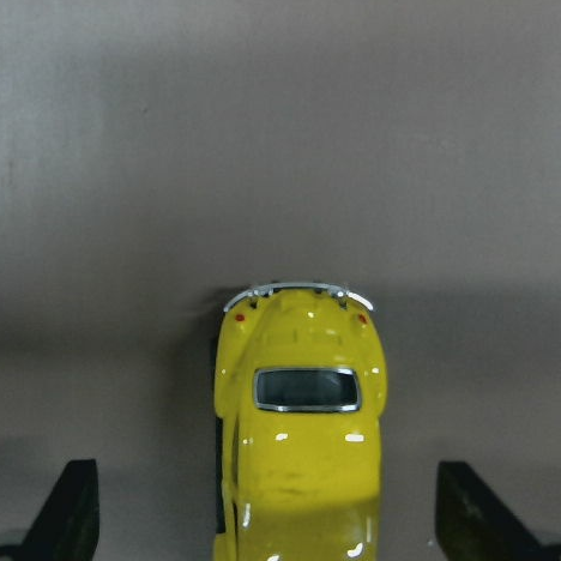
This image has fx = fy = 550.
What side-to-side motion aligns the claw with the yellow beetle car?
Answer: 0.007 m to the right.
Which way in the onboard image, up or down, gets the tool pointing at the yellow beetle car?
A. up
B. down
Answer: A
